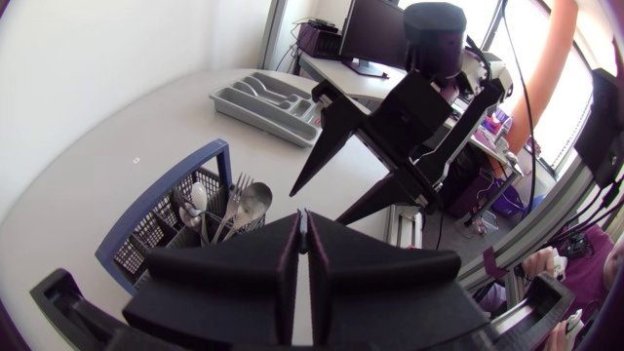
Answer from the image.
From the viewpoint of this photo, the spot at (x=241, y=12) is 94.0 centimeters away.
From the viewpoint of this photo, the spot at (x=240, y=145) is 57.4 centimeters away.
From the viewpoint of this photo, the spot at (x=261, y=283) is 3.8 centimeters away.
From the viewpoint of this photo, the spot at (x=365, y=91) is 113.8 centimeters away.
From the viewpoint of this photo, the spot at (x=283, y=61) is 153.4 centimeters away.
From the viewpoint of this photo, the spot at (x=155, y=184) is 18.1 centimeters away.
